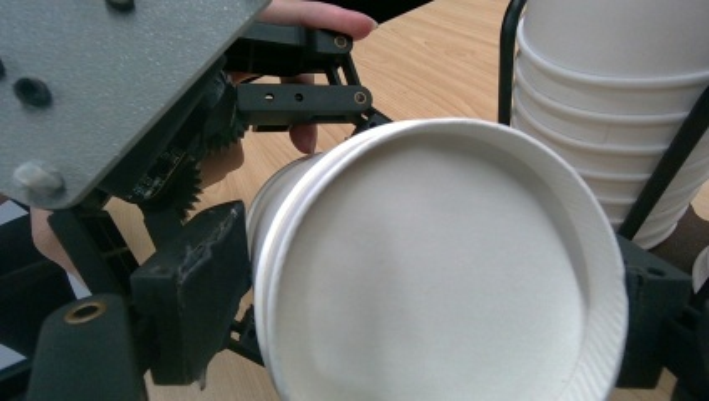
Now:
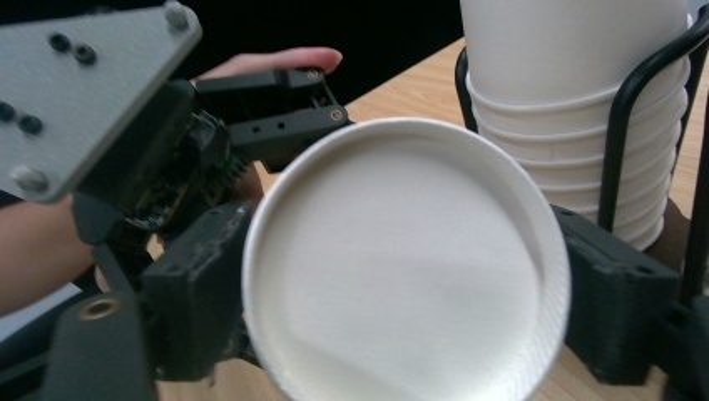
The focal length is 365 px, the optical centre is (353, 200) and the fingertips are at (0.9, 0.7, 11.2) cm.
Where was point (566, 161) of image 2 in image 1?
[619, 147]
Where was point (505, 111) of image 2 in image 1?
[563, 77]
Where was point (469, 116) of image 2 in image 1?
[504, 75]
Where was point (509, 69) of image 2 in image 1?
[585, 26]
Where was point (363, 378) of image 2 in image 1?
out of view
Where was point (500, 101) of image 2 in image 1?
[559, 63]
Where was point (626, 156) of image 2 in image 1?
[695, 148]
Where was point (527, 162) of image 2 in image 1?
[572, 142]
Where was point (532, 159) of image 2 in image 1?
[579, 139]
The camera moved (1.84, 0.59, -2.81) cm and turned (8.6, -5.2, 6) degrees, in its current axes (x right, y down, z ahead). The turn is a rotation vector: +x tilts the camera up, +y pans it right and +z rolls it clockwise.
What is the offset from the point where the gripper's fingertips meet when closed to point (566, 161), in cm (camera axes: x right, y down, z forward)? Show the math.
Same point in image 1: (619, 147)
Lens distortion: small
With the camera's turn undone = (619, 147) rotated by (-8.6, 5.2, -6) degrees = (664, 169)
Disparity in x = 664 - 566 = 98 px
Pixels from centre = 664 - 353 = 311 px
Depth = (focal length · move right - pixels from centre · move ahead) / disparity = (365 · 1.84 - 311 · (-2.81)) / 98 = (671.6 - (-873.91)) / 98 = 1545.51 / 98 = 15.8 cm
Right of the camera = (x - centre x) · depth / focal length = (566 - 353) · 15.8 / 365 = 9.2 cm
Down from the camera = (y - centre y) · depth / focal length = (161 - 200) · 15.8 / 365 = -1.7 cm
From the fingertips = (right, down, depth) - fingertips = (9.2, -1.7, 15.8) - (0.9, 0.7, 11.2) = (8.3, -2.4, 4.6) cm
Would closing now pinch that exact spot? no
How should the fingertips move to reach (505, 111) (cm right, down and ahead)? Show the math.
Same point in image 1: (563, 77)
Lens distortion: small
With the camera's turn undone = (563, 77) rotated by (-8.6, 5.2, -6) degrees = (587, 107)
Disparity in x = 587 - 505 = 82 px
Pixels from centre = 587 - 353 = 234 px
Depth = (focal length · move right - pixels from centre · move ahead) / disparity = (365 · 1.84 - 234 · (-2.81)) / 82 = (671.6 - (-657.54)) / 82 = 1329.14 / 82 = 16.2 cm
Right of the camera = (x - centre x) · depth / focal length = (505 - 353) · 16.2 / 365 = 6.7 cm
Down from the camera = (y - centre y) · depth / focal length = (111 - 200) · 16.2 / 365 = -4.0 cm
From the fingertips = (right, down, depth) - fingertips = (6.7, -4.0, 16.2) - (0.9, 0.7, 11.2) = (5.8, -4.7, 5.0) cm
Would closing now pinch that exact spot? no
